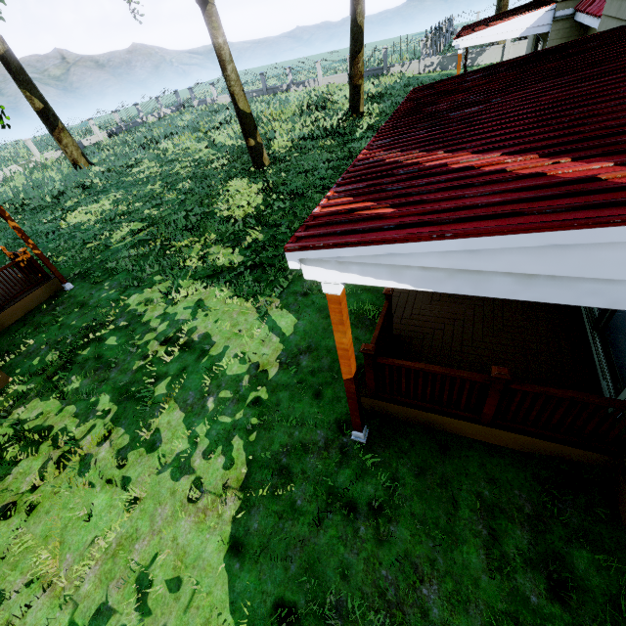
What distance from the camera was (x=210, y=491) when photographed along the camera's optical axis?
434 cm

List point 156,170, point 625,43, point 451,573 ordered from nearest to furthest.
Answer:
point 451,573 → point 625,43 → point 156,170

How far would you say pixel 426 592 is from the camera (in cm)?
319

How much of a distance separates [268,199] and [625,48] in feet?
31.8

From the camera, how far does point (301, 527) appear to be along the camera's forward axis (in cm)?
382

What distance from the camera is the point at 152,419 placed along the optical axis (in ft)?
17.8

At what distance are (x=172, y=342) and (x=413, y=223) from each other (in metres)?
6.13

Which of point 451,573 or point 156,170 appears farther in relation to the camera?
point 156,170

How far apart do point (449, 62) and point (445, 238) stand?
34096 millimetres

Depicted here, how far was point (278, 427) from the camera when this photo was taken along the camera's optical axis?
4863 mm

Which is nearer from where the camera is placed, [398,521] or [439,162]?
[439,162]

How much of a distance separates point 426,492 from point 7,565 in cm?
529

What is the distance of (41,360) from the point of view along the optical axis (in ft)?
23.7

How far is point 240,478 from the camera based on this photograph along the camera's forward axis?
14.4 feet

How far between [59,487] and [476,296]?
24.6 ft

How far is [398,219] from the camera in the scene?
2287 mm

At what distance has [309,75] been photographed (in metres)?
41.3

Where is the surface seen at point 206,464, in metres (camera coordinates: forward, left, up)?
(4.64, 1.57, -2.24)

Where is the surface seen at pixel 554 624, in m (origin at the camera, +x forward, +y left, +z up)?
(2.89, -2.22, -2.87)

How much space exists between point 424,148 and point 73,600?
6.54m

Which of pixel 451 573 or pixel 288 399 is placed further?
pixel 288 399

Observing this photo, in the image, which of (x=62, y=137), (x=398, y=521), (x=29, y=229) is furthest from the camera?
(x=62, y=137)

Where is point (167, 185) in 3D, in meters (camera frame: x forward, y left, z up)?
(16.02, 7.43, 6.53)
